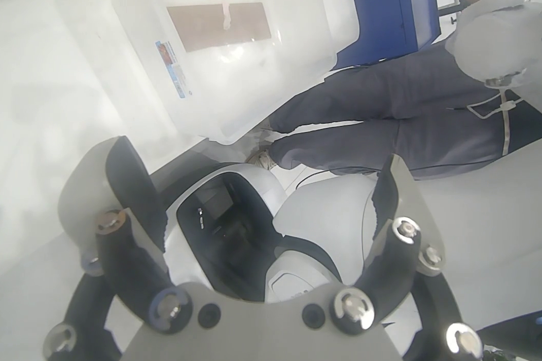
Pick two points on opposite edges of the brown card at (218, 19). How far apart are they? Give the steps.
True size ~ 6.3 cm
Edges: (216, 4), (223, 46)
Apparent size = sqrt((223 - 216)**2 + (46 - 4)**2) = 43 px
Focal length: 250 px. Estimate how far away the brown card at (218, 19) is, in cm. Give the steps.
Distance = focal length * true size / apparent size = 250 * 6.3 / 43 = 36.6 cm
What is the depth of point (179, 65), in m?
0.219
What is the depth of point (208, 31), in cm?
35.5
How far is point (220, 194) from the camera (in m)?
0.882
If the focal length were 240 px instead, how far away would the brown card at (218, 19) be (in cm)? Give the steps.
Distance = focal length * true size / apparent size = 240 * 6.3 / 43 = 35.2 cm
